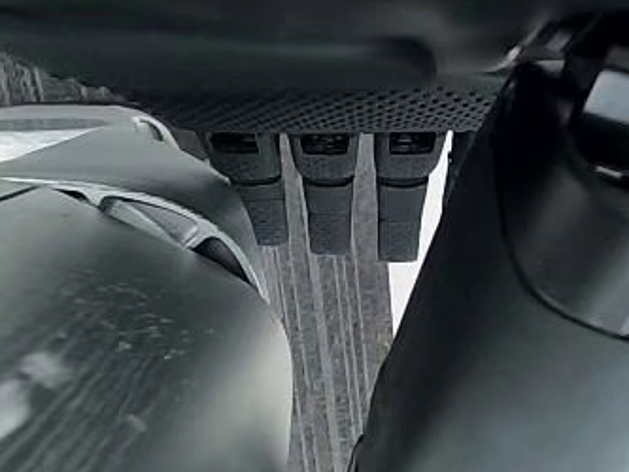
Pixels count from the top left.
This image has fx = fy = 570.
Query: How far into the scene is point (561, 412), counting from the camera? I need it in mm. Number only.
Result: 59
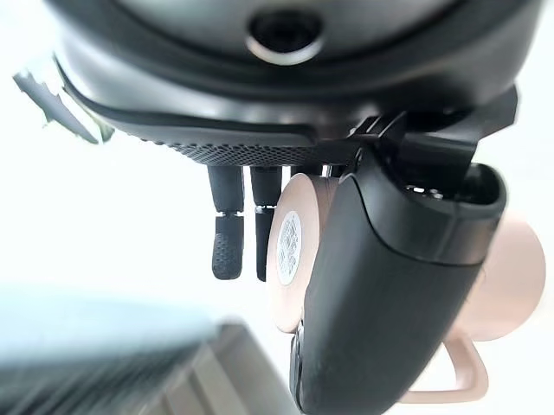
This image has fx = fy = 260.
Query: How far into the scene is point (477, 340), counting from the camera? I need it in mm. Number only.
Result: 129
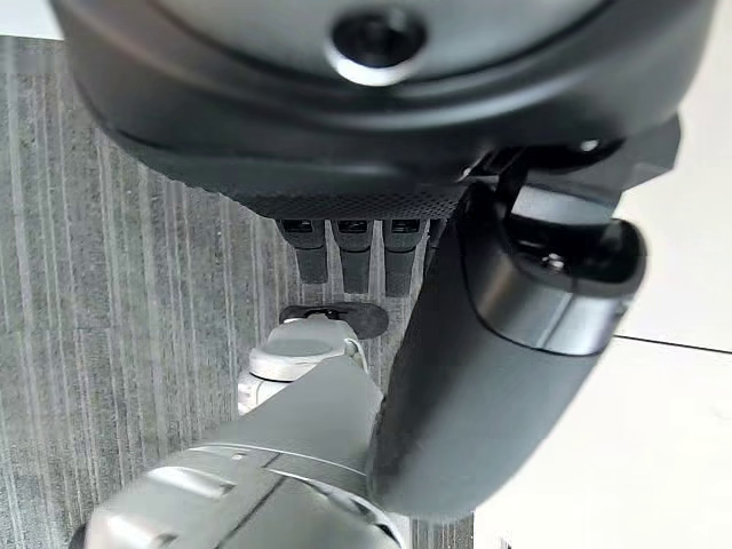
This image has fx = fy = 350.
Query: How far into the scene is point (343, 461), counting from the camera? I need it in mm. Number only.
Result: 125
